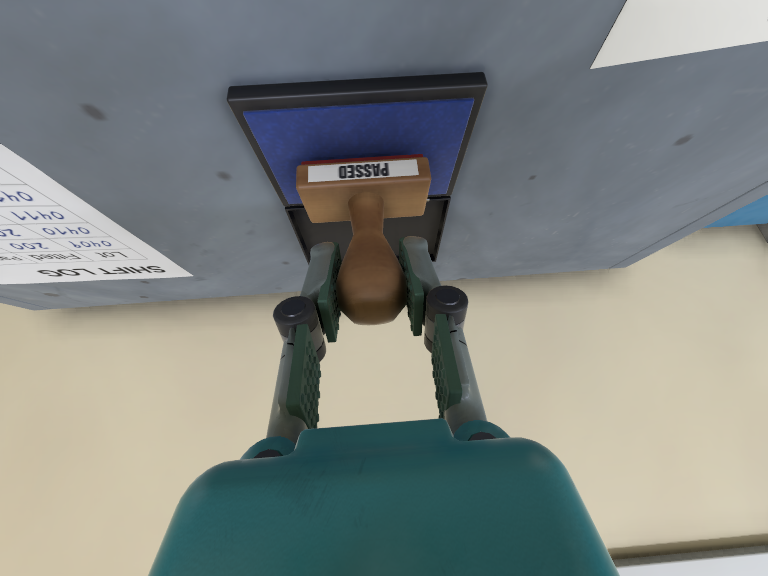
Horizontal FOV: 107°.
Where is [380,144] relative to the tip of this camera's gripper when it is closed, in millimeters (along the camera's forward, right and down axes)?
(5, 4, -66)

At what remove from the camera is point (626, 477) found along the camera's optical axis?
308 mm

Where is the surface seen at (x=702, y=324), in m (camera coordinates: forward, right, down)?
(0.364, 0.407, 0.047)

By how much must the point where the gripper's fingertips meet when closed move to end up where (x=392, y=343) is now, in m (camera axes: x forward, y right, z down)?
(0.222, 0.017, 0.075)

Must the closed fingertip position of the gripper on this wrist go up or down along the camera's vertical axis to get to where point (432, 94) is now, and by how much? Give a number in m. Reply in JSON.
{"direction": "up", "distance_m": 0.077}

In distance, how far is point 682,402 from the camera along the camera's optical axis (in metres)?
0.333

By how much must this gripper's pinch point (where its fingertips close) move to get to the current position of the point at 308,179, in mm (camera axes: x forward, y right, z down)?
(-7, -28, -44)

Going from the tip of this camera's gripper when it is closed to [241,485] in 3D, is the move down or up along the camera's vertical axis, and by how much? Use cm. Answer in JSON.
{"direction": "down", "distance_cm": 3.9}

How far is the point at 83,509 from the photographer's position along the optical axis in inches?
11.82

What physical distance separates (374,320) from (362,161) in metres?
0.074

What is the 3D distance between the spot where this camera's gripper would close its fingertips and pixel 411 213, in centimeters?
4.4

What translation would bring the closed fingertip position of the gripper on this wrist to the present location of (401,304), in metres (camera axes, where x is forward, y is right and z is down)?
(-0.017, 0.013, 0.012)

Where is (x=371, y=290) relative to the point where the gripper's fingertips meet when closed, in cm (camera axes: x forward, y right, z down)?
(-2.5, 0.1, 0.6)

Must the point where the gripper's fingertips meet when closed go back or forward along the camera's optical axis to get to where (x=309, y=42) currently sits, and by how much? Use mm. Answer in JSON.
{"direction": "back", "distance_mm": 28}

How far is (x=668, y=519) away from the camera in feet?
0.968

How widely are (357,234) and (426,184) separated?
0.130 ft

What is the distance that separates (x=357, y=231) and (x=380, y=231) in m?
0.011

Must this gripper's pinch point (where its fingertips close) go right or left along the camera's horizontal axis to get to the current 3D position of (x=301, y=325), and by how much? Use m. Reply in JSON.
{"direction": "left", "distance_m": 0.022}

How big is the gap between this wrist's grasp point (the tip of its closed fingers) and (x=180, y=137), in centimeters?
11.8

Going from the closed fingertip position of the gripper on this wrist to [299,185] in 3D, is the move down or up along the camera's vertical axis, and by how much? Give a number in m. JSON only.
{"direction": "up", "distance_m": 0.041}
